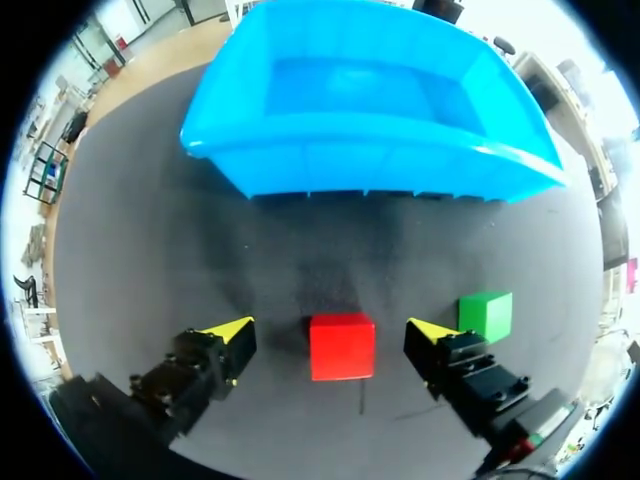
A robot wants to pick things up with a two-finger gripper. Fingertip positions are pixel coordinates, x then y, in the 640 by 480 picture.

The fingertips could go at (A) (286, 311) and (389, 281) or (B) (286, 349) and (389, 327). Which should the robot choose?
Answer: B

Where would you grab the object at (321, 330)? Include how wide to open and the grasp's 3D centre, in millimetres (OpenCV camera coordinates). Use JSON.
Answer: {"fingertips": [[291, 341], [384, 337]], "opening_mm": 52, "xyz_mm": [5, 54, 108]}

